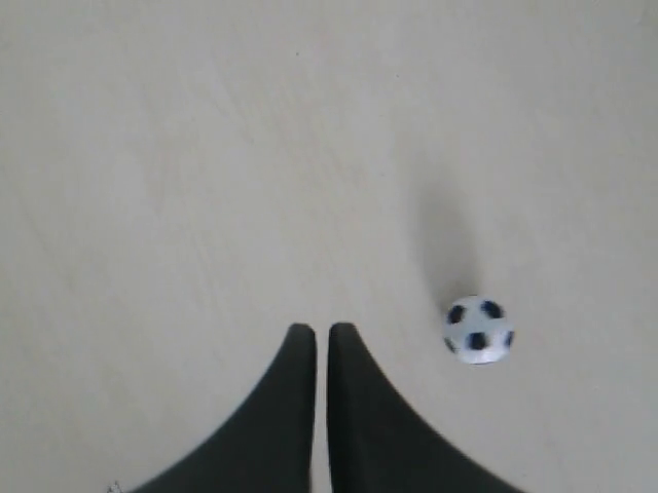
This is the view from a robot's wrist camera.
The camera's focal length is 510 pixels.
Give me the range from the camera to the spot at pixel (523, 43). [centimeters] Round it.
It's roughly 28 cm from the lens.
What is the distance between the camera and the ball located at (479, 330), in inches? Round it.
It's roughly 11 in from the lens.
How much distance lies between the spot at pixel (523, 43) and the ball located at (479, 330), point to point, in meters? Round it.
It's about 0.16 m.
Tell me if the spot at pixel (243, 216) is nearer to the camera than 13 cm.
no
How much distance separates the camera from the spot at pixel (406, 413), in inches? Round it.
Its depth is about 3 in.
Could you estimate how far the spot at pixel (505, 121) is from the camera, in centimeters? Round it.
Around 28 cm.
